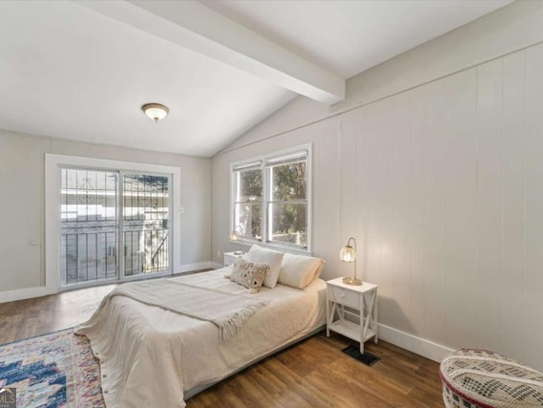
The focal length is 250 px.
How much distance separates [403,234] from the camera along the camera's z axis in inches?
102

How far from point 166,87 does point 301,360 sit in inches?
132

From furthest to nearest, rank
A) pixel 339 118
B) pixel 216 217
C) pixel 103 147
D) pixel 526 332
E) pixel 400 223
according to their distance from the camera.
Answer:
pixel 216 217
pixel 103 147
pixel 339 118
pixel 400 223
pixel 526 332

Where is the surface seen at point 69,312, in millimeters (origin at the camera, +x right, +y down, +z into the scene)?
(-2672, 1435, 3225)

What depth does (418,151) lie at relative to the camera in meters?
2.48

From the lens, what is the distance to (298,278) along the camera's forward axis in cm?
282

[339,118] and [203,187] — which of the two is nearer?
[339,118]

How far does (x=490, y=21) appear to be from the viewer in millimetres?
2103

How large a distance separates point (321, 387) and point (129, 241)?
13.8 feet

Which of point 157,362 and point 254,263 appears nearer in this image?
point 157,362

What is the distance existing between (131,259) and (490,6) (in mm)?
5753

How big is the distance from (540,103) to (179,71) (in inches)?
127

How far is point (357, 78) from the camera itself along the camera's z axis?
2.95 meters

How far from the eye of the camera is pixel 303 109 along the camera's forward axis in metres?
3.56

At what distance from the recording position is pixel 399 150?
2606 mm

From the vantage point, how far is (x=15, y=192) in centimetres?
363

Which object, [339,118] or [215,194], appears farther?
[215,194]

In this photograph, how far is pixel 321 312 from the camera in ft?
9.19

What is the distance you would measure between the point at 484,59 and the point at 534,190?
110 cm

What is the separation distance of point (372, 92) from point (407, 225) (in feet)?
4.84

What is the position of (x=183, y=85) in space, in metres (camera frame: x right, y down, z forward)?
(-1.10, -1.47, 3.11)

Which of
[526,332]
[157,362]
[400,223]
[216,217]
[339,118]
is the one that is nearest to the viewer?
[157,362]

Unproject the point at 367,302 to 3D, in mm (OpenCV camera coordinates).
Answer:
(953, 980, 2573)
